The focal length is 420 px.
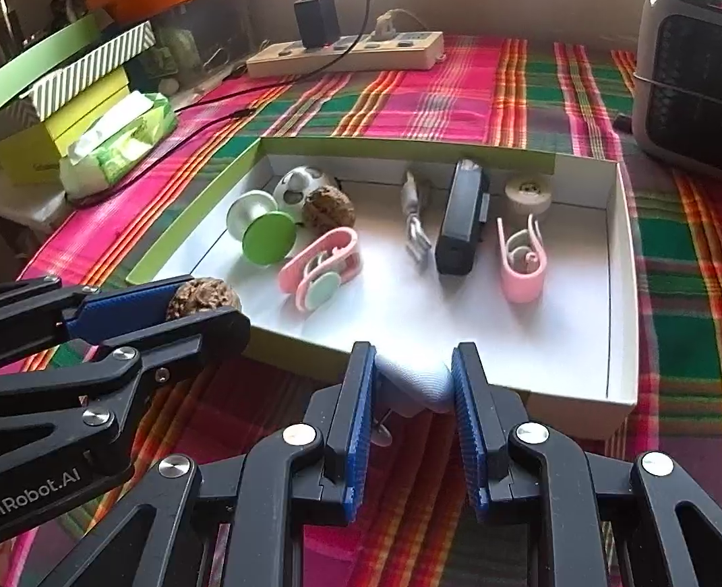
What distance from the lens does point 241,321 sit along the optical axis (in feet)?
0.457

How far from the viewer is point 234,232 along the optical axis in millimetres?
235

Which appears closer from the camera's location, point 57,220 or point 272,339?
point 272,339

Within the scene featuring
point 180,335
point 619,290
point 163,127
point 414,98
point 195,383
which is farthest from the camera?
point 163,127

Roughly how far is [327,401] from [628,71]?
0.476 meters

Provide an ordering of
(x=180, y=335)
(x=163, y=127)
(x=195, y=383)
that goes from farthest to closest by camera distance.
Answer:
(x=163, y=127) > (x=195, y=383) > (x=180, y=335)

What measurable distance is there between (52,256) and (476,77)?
455mm

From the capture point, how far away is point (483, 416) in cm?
8.5

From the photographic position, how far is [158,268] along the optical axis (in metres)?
0.218

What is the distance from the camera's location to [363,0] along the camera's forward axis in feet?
1.686

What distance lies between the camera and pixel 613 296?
6.77 inches

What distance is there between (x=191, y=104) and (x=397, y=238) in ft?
1.369

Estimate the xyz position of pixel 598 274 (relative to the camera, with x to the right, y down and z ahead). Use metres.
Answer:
(0.119, -0.007, 0.185)

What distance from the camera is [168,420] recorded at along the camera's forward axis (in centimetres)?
18.5

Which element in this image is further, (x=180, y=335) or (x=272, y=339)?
(x=272, y=339)

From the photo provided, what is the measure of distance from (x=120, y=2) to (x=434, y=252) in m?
0.623

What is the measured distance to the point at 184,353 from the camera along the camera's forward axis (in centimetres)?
11.7

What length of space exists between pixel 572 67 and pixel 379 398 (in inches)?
16.85

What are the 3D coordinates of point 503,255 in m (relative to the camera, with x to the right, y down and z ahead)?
(0.066, -0.017, 0.185)

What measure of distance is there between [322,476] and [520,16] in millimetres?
588

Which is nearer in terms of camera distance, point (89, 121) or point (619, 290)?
point (619, 290)

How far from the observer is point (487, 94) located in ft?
1.105

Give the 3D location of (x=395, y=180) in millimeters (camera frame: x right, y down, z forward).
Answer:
(21, -72, 258)
